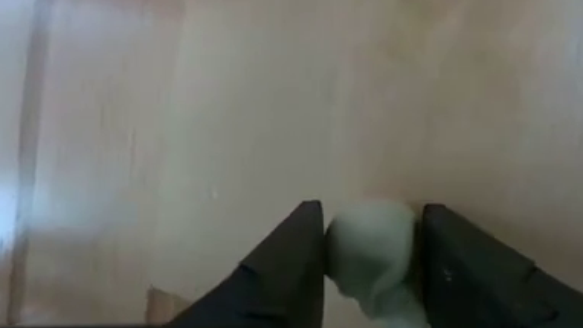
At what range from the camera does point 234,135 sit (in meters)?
0.124

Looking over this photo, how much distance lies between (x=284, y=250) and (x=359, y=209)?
30 mm

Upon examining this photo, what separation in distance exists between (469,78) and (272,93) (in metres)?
0.046

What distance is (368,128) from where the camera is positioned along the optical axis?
111 millimetres

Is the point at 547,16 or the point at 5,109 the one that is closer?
the point at 547,16

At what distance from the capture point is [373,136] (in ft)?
0.364

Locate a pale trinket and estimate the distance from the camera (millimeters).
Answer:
(373,255), 102 millimeters

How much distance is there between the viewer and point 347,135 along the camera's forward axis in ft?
0.372

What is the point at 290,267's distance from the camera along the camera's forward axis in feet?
0.247

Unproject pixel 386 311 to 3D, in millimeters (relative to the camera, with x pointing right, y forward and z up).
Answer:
(21, 108, -32)

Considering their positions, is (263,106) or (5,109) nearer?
(263,106)

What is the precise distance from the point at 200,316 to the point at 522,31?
0.269 ft

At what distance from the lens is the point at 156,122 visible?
132 mm

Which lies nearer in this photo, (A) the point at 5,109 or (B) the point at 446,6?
(B) the point at 446,6

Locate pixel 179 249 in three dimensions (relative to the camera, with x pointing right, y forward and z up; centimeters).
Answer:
(-2.9, 13.4, -2.2)

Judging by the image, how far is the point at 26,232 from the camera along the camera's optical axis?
15.4cm

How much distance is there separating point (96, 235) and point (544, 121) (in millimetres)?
119

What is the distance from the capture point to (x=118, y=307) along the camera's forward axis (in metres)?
0.143
